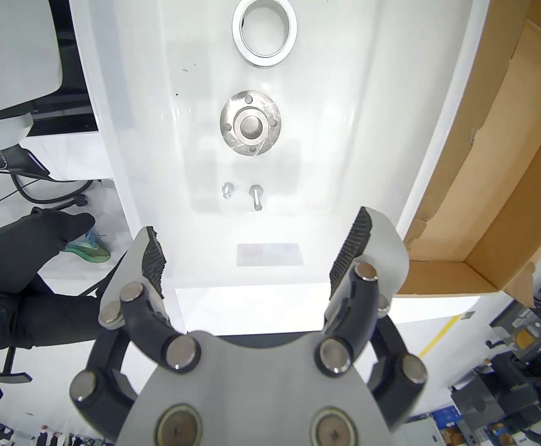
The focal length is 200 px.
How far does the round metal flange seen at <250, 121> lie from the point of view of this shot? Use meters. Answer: 0.170 m
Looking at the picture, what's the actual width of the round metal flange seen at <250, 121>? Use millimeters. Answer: 55 mm
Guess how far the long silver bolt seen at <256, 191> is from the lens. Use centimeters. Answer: 22.0 cm
